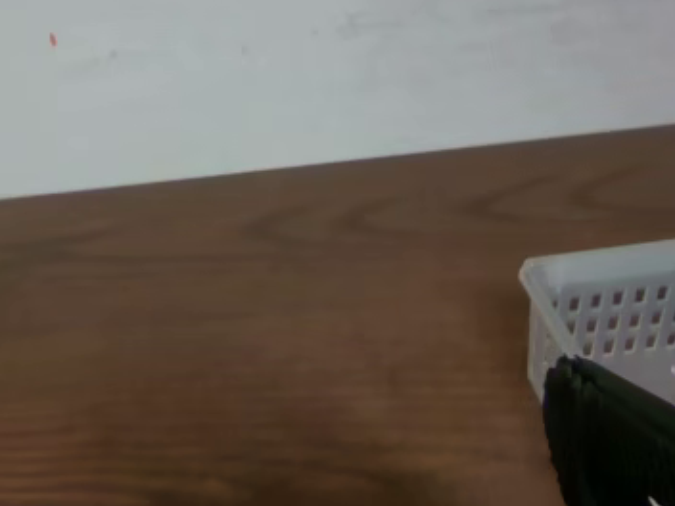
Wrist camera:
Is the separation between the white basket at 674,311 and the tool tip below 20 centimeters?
No.
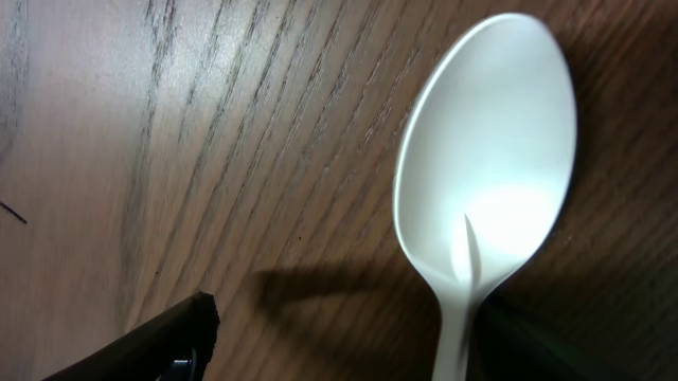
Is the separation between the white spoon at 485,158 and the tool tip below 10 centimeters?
Yes.
